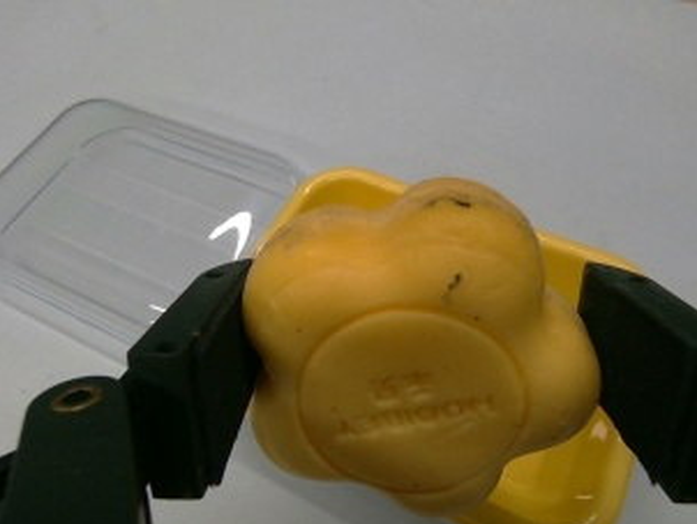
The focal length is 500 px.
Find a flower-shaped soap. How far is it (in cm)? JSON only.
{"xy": [428, 379], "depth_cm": 7.4}
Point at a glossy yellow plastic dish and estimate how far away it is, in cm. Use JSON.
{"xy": [550, 508], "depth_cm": 13.1}
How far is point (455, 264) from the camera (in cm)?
6.9
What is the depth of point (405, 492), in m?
0.078
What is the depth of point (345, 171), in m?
0.183
